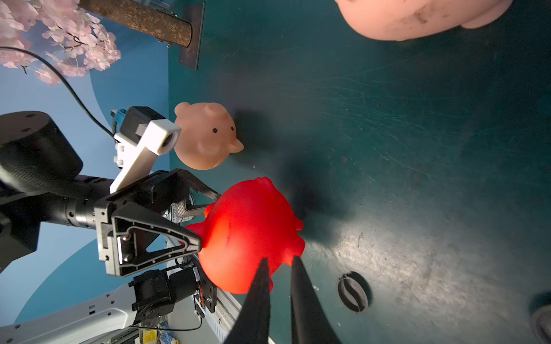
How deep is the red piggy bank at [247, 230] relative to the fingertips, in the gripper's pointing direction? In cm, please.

7.8 cm or so.

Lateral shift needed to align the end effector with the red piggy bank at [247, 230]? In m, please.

0.027 m to the left, more or less.

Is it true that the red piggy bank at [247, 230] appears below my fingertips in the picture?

No.

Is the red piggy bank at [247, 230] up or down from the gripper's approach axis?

You'd move down.

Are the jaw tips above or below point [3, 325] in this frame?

The jaw tips appear above point [3, 325] in the frame.

